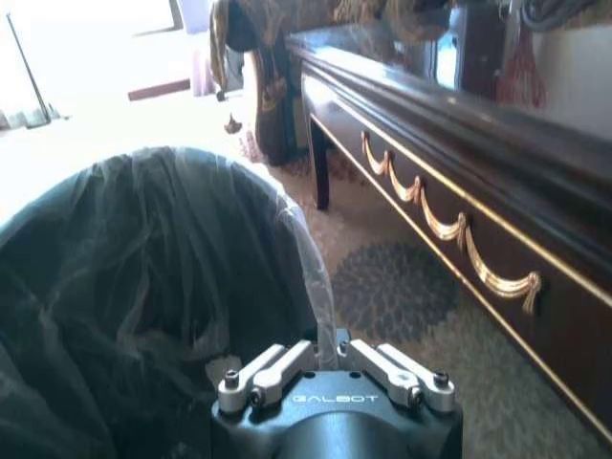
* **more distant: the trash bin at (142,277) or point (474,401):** point (474,401)
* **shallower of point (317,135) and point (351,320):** point (351,320)
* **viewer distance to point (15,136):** 3111 mm
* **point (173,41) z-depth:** 3560 mm
